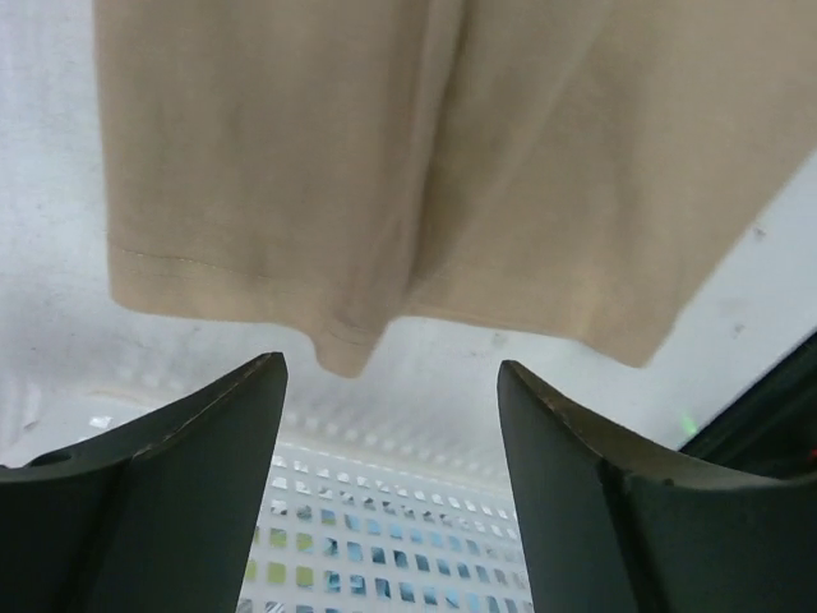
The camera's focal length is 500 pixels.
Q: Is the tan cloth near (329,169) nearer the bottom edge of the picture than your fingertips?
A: No.
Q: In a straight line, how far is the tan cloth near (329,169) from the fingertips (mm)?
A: 65 mm.
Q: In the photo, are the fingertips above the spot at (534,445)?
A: Yes.
